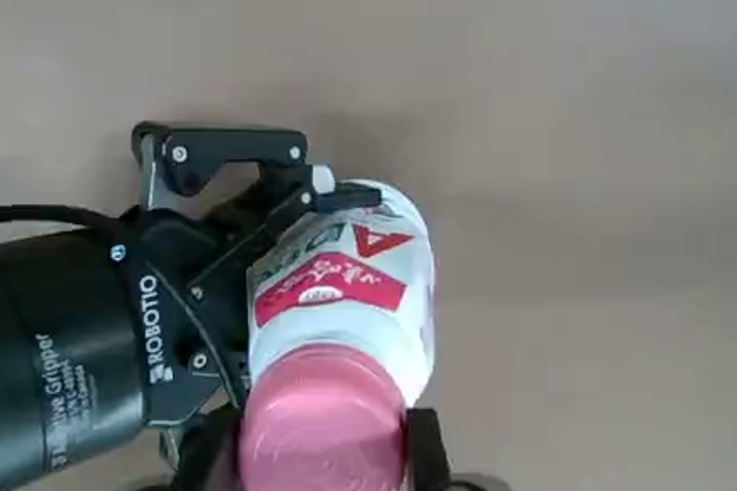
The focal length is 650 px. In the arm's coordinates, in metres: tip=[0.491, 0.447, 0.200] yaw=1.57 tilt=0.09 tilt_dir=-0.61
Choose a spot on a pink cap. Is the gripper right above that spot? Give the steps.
Pink cap: pixel (322, 453)
Where the gripper would land: (326, 434)
Gap right in the picture ≈ 0.001 m
Gap up in the picture ≈ 0.004 m
Picture right, in the arm's axes = (cos(yaw), sin(yaw)) = (cos(1.57), sin(1.57)) = (0.001, 1.000)
Picture up, in the arm's axes = (-sin(yaw), cos(yaw)) = (-1.000, 0.001)
Move = gap right × picture right + gap up × picture up = 0.001 × (0.001, 1.000) + 0.004 × (-1.000, 0.001) = (-0.004, 0.001) m
Goal = tip + move = (0.491, 0.447) + (-0.004, 0.001) = (0.487, 0.448) m
Length of the move = √((-0.004)² + 0.001²) = 0.004 m
Lined up (within 0.02 m)? 0.004 < 0.02, so yes
